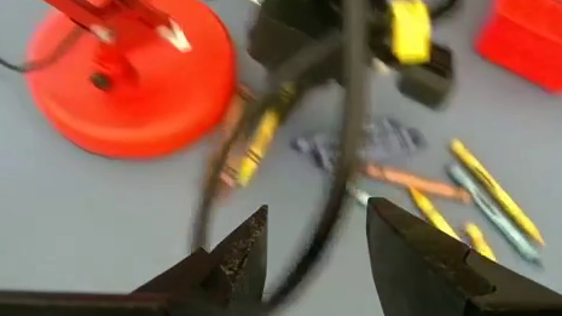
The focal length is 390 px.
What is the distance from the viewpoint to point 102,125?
25.0cm

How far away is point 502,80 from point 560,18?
128mm

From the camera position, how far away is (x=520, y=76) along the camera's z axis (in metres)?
0.368

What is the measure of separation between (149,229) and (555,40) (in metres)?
0.346

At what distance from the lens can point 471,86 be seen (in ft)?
1.155

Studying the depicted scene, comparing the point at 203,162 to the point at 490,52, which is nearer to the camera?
the point at 203,162

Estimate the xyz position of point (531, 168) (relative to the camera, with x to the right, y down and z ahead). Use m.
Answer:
(0.205, 0.009, 0.324)

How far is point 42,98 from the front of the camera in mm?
253

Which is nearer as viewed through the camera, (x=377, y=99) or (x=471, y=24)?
(x=377, y=99)

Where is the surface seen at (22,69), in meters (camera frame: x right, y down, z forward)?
(-0.164, -0.056, 0.241)

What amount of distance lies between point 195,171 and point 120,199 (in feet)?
0.172

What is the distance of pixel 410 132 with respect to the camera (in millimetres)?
312

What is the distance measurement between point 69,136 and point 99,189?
4.1cm

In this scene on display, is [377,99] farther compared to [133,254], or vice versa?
[377,99]

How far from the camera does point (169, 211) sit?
25.8 centimetres

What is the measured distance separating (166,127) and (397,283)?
20.6 cm

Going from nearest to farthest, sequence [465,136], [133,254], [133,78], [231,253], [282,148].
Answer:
[231,253] < [133,254] < [133,78] < [282,148] < [465,136]

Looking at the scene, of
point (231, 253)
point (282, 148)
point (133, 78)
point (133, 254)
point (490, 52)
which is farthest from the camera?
point (490, 52)

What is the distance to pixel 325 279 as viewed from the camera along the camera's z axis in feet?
0.843

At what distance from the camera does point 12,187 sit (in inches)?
9.73

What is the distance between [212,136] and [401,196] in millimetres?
147

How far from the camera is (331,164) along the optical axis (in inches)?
11.39

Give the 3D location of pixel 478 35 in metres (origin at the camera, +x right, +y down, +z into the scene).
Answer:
(0.193, -0.119, 0.382)
